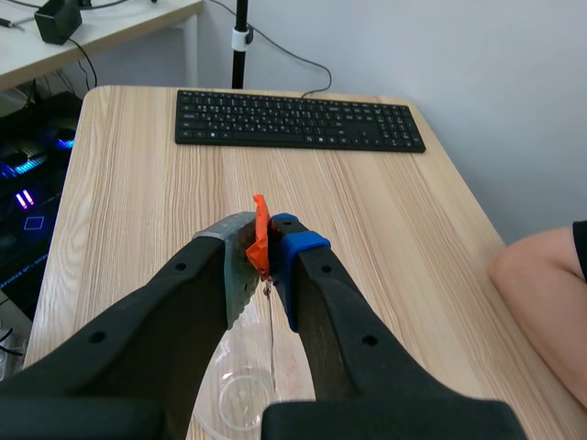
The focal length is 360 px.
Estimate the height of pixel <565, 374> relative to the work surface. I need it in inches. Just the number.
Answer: 0.9
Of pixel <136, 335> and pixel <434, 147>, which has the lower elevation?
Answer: pixel <434, 147>
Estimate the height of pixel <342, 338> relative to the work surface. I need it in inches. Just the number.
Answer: 12.3
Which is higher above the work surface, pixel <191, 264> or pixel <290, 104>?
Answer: pixel <191, 264>
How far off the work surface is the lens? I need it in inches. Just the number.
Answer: 14.8
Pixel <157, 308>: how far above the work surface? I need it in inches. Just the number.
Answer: 12.0
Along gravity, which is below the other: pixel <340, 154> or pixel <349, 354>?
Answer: pixel <340, 154>
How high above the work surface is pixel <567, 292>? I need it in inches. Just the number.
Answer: 3.0
